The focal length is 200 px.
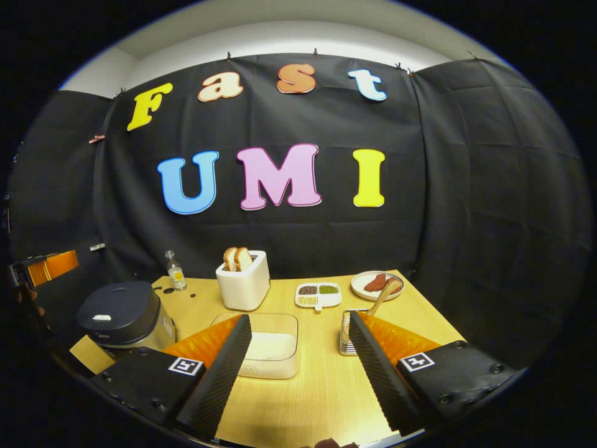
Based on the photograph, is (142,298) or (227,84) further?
(227,84)

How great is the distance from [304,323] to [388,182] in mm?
817

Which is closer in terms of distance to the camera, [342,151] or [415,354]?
[415,354]

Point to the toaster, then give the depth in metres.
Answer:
(244, 283), 0.569 metres

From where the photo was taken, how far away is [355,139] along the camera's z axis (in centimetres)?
85.8

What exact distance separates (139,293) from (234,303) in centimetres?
32.2

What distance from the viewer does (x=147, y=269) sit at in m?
0.816

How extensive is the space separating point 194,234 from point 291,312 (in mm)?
599

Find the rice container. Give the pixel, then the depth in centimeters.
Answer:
[272,351], 38.3 centimeters

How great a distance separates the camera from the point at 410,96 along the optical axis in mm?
847

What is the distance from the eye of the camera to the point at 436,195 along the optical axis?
89.3cm

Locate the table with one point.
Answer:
(296,398)

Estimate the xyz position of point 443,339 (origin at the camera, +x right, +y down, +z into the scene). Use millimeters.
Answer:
(381, 339, 325)

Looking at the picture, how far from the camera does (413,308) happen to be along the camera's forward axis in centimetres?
49.9

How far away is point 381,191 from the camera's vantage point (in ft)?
2.996

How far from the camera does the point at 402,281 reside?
64.6 centimetres

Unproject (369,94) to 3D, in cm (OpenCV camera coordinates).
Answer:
(39.5, -81.8, 82.8)

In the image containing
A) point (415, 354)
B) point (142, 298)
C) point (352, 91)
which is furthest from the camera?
point (352, 91)

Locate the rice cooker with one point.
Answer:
[125,320]

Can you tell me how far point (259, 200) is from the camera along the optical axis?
85.1 centimetres

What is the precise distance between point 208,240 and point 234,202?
240mm
